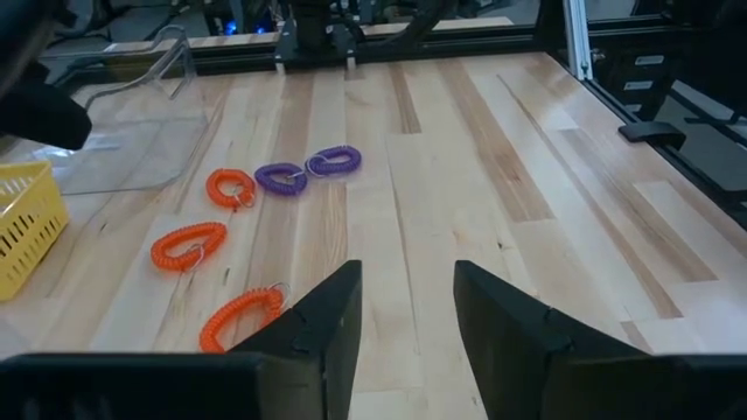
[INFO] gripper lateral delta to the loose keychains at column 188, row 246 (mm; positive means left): +172
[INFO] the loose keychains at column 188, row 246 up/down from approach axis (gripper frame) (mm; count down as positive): +81
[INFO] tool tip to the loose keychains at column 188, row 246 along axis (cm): 19.6
